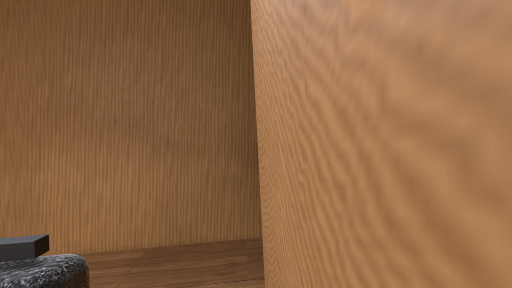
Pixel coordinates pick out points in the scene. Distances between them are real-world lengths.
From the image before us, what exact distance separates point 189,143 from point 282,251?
2094 mm

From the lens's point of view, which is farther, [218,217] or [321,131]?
[218,217]

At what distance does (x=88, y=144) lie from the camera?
2.282 metres

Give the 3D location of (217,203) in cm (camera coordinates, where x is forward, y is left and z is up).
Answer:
(240.1, 41.6, -64.3)

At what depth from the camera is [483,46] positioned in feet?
0.238

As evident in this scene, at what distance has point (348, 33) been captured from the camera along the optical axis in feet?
0.506

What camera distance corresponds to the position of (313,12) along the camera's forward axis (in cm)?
21.6

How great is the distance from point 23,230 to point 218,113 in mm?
2267

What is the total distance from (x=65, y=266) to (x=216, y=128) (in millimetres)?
1939

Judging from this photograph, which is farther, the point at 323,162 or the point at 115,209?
the point at 115,209

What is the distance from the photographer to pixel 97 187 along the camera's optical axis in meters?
2.288

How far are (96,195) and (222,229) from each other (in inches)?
52.90

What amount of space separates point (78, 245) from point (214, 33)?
2.619 meters

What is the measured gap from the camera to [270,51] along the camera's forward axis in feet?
1.503

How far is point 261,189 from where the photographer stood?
0.765 metres

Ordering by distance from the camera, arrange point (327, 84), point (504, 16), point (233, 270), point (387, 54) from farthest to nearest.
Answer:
point (233, 270) → point (327, 84) → point (387, 54) → point (504, 16)

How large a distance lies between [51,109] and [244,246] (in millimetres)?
2397

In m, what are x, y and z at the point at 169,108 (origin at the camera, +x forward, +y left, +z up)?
(2.359, 0.918, 0.377)

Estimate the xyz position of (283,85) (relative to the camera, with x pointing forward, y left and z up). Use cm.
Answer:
(35.8, -4.4, 9.4)

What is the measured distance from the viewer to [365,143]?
0.462ft

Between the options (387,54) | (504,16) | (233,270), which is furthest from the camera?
(233,270)

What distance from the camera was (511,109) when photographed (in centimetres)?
6.6

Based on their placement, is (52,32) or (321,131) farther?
(52,32)
